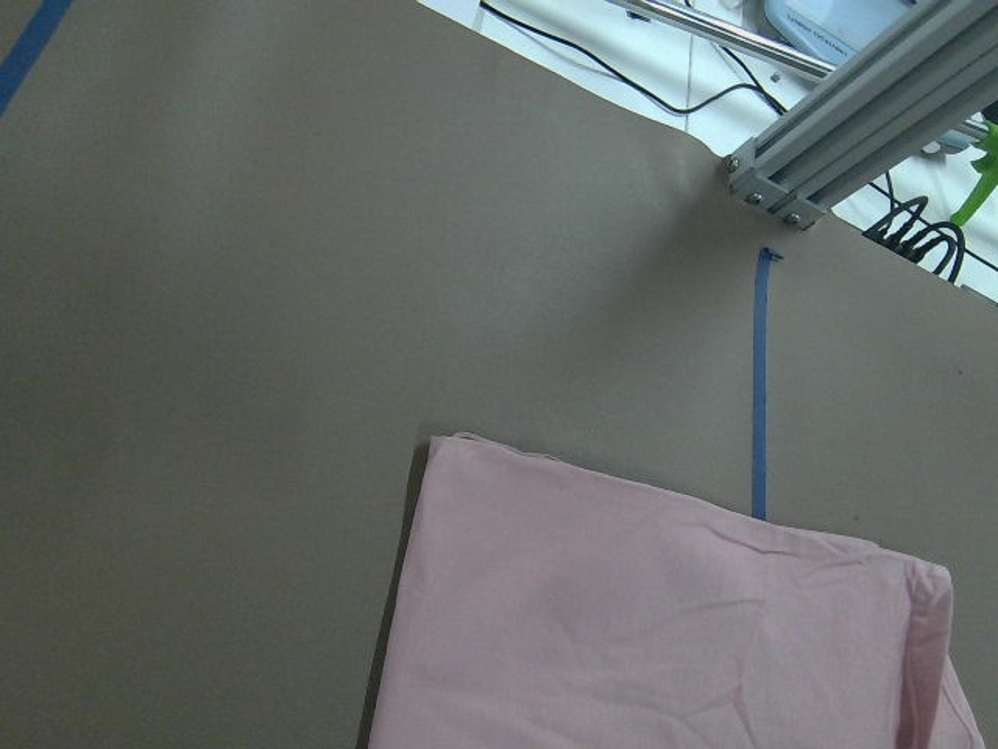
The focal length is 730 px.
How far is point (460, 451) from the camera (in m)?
0.327
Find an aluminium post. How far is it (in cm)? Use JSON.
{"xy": [842, 110], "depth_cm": 39.3}
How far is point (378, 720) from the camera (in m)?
0.276
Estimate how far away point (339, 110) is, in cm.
36.3
